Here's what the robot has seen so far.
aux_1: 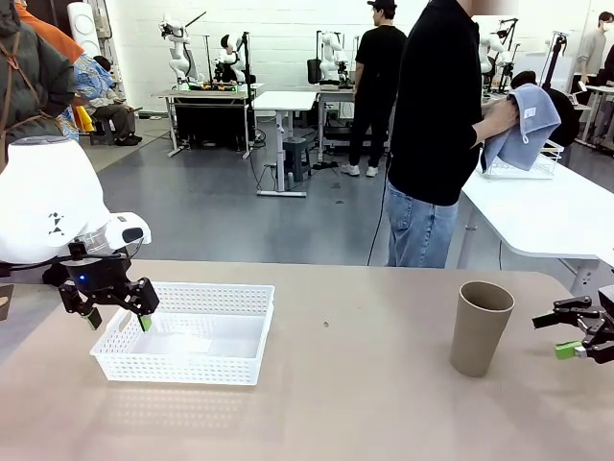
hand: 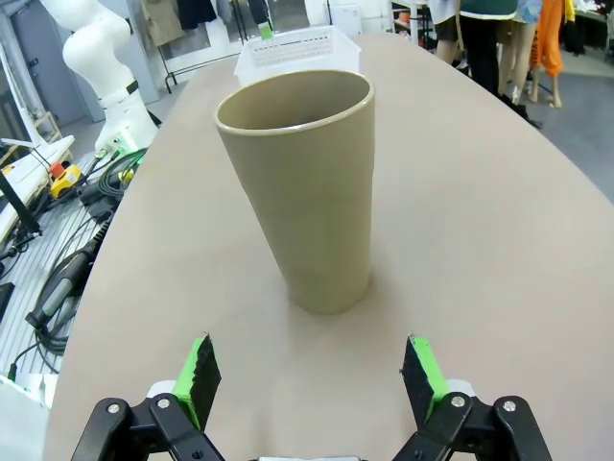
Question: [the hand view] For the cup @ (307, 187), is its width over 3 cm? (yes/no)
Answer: Yes

